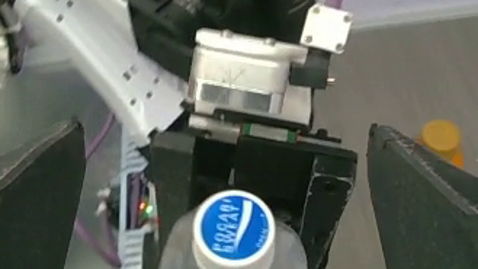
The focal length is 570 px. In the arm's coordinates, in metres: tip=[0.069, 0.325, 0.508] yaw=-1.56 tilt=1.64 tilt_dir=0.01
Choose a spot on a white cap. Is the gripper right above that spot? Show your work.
White cap: pixel (233, 226)
Where the gripper would land: (238, 245)
Error right in the image: about -0.002 m
Error up in the image: about 0.006 m
Image right, in the arm's axes = (cos(yaw), sin(yaw)) = (cos(-1.56), sin(-1.56)) = (0.011, -1.000)
Image up, in the arm's axes = (-sin(yaw), cos(yaw)) = (1.000, 0.011)
Move = error right * image right + error up * image up = -0.002 * (0.011, -1.000) + 0.006 * (1.000, 0.011) = (0.006, 0.002) m
Target = tip + move = (0.069, 0.325) + (0.006, 0.002) = (0.075, 0.327) m
Distance to move = sqrt(0.006^2 + 0.002^2) = 0.006 m
Lined up (within 0.02 m)? 0.006 < 0.02, so yes
